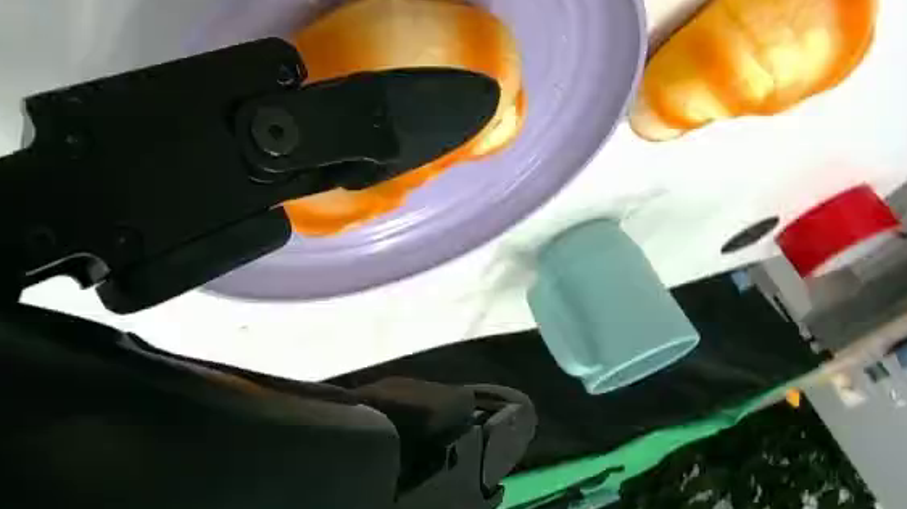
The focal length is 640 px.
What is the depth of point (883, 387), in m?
2.186
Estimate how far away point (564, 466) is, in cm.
87.7
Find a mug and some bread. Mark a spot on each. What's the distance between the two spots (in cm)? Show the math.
Mug: at (614, 327), depth ~ 38.4 cm
Bread: at (783, 36), depth ~ 24.8 cm
Gap across the image ~ 12.9 cm
Depth gap = 38.4 - 24.8 = 13.6 cm
Straight-line distance = sqrt(gap across the image**2 + depth gap**2) = sqrt(12.9**2 + 13.6**2) = 18.7 cm
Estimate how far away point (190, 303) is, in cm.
32.2
